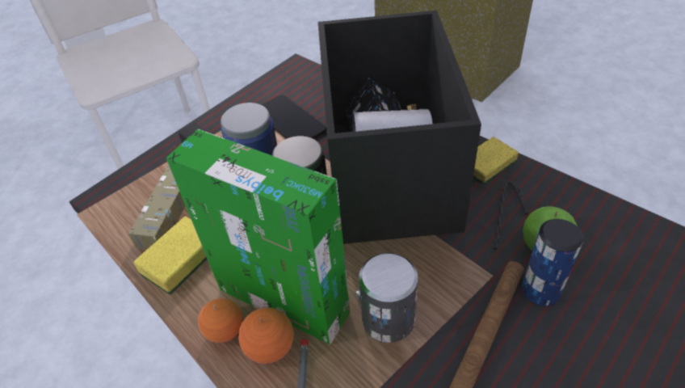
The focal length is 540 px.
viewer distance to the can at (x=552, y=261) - 68.8 cm
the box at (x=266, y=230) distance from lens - 61.2 cm
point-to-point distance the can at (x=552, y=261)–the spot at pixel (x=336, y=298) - 27.8 cm
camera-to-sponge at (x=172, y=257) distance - 82.2 cm
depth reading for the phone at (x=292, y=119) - 107.1 cm
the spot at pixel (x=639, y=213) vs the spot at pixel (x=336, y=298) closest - The spot at pixel (x=336, y=298)
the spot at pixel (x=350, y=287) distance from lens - 80.4 cm
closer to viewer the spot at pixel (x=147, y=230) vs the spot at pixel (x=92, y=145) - The spot at pixel (x=147, y=230)
